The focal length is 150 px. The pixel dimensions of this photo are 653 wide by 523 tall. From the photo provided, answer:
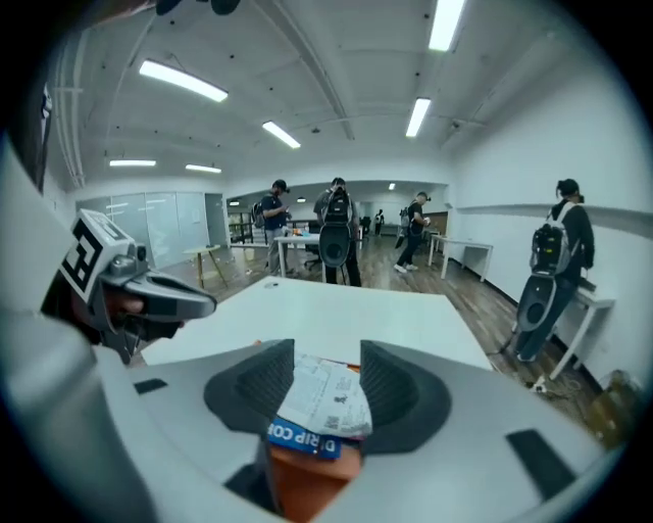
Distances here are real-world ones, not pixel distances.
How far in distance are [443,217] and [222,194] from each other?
26.374ft

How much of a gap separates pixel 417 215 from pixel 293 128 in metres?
3.62

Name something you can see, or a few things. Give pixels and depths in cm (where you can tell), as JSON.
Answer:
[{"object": "blue packet", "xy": [303, 436]}, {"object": "white paper packets", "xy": [328, 399], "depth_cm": 13.7}, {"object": "orange tray", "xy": [305, 484]}]

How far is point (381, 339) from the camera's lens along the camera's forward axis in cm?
33.5

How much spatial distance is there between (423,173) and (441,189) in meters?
1.18

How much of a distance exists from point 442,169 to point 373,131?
203.5cm

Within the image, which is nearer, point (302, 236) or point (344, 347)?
point (344, 347)

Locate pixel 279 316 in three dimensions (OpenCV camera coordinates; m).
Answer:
(-0.145, 0.149, 0.435)

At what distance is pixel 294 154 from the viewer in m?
4.08

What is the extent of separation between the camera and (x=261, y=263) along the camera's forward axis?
3.69m

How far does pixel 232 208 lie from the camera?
5.51 m

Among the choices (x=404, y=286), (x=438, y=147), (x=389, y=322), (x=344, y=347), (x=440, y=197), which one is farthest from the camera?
(x=440, y=197)

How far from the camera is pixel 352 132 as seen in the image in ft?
10.64

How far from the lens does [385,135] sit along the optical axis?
321.5cm

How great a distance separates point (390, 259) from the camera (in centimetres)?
375.7

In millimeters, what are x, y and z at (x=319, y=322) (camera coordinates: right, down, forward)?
(-22, 155, 409)

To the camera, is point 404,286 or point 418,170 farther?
point 418,170

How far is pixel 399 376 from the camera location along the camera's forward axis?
2.44 inches
